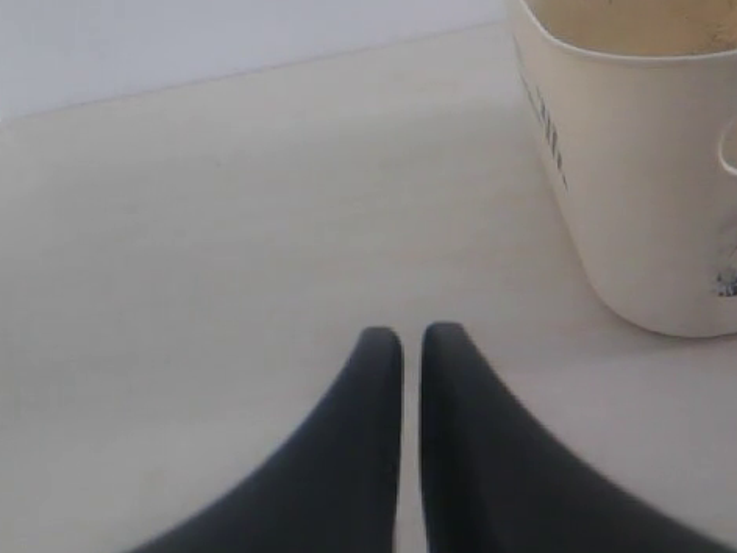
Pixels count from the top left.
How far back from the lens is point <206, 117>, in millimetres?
649 mm.
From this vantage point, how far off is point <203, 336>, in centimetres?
43.5 cm.
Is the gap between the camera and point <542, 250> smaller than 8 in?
No.
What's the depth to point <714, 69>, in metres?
0.241 m.
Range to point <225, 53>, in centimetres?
69.0 cm.
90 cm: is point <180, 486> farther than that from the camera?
No.
